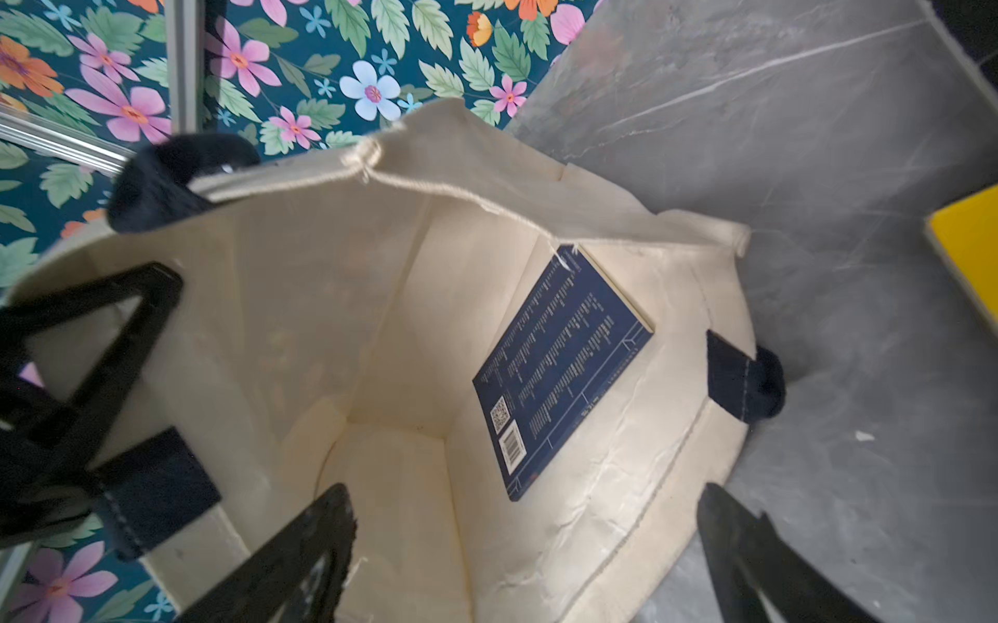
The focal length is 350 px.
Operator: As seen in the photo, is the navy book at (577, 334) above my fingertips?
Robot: Yes.
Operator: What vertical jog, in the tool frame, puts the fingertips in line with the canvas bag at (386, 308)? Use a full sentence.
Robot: The up/down offset of the canvas bag at (386, 308) from the tool axis, in the tool frame, is 6.1 centimeters down.
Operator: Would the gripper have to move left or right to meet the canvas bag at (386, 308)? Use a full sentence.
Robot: Compared with the jaws, the canvas bag is off to the left.
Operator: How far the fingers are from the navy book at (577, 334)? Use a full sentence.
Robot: The distance from the fingertips to the navy book is 19.1 centimeters.
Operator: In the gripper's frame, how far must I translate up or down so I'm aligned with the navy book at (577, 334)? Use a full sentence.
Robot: The gripper's vertical error to the navy book at (577, 334), expressed in its own frame, is 5.6 centimeters down.
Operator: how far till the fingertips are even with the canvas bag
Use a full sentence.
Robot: Along the gripper's pointing direction, the canvas bag lies ahead of the fingertips by 22.7 centimeters.
